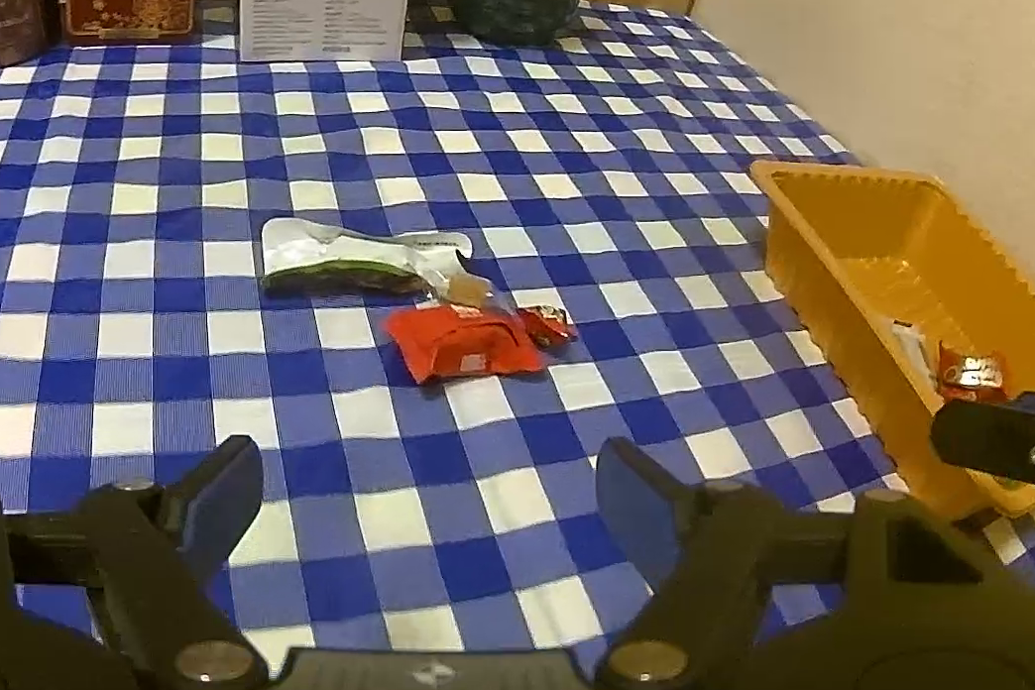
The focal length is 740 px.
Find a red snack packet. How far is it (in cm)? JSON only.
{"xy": [442, 342], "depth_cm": 34.1}
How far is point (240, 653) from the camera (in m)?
0.06
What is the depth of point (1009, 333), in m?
0.40
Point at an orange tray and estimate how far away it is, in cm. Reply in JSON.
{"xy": [861, 248], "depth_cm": 48.1}
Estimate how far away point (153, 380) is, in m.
0.32
